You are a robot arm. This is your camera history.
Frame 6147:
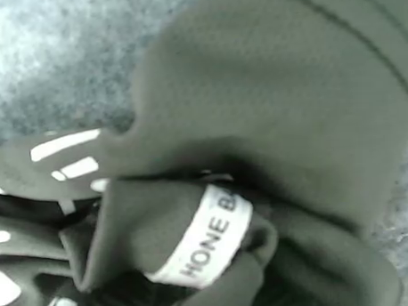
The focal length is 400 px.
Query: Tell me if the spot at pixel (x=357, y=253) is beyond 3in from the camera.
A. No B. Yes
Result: B. Yes
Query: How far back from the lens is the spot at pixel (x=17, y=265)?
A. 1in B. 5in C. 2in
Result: B. 5in
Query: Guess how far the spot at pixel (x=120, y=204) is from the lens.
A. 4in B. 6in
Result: A. 4in
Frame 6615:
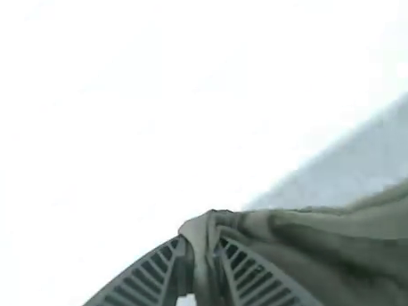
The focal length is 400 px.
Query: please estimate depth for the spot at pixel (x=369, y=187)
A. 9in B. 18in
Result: B. 18in
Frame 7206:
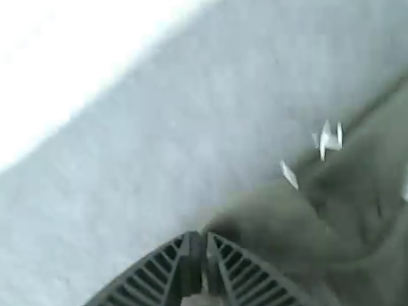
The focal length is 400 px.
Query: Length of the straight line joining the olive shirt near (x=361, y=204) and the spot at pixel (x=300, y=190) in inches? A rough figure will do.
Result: 2in
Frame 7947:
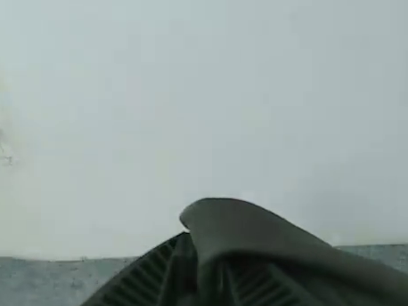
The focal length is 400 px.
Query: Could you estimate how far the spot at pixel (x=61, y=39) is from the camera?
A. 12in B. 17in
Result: B. 17in
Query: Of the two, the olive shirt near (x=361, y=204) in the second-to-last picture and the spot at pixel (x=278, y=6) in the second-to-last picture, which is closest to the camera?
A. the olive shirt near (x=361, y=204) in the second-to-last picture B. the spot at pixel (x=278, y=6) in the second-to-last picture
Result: A. the olive shirt near (x=361, y=204) in the second-to-last picture
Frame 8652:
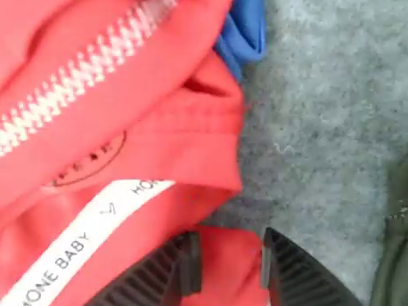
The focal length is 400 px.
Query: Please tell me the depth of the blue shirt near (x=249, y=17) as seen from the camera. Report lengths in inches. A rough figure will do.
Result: 4in
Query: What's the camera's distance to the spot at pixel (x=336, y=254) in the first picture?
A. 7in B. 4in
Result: B. 4in
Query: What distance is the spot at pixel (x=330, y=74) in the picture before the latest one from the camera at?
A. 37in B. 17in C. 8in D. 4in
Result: B. 17in
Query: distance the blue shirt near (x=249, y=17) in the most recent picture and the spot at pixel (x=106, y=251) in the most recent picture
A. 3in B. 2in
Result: A. 3in
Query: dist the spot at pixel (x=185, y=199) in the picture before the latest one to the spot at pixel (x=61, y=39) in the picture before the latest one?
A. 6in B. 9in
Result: B. 9in
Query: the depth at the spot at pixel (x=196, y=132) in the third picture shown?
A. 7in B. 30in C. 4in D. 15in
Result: D. 15in
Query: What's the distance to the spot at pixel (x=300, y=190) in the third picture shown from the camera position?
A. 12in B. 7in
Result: A. 12in
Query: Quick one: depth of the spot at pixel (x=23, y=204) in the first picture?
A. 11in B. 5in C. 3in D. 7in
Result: B. 5in
